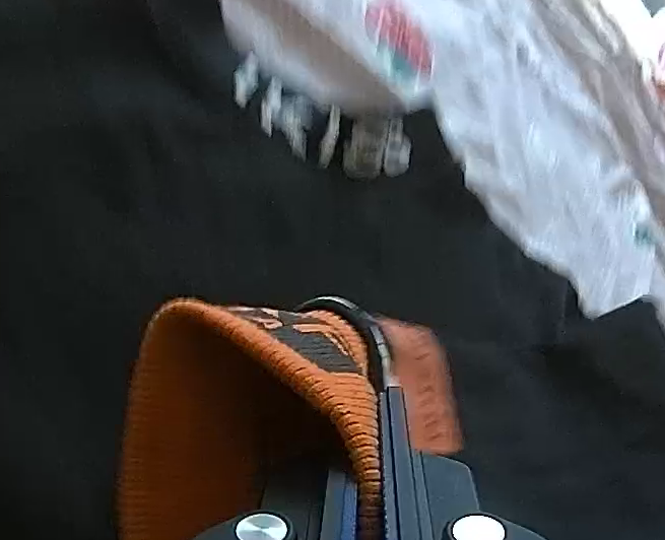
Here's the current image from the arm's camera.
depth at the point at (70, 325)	13.8cm.
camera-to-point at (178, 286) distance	16.5cm.
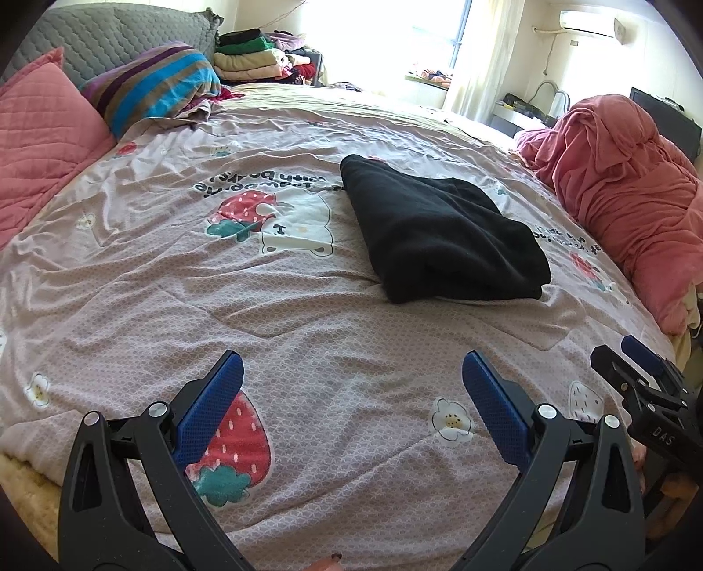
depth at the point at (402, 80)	224.0cm.
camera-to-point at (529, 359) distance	19.8cm.
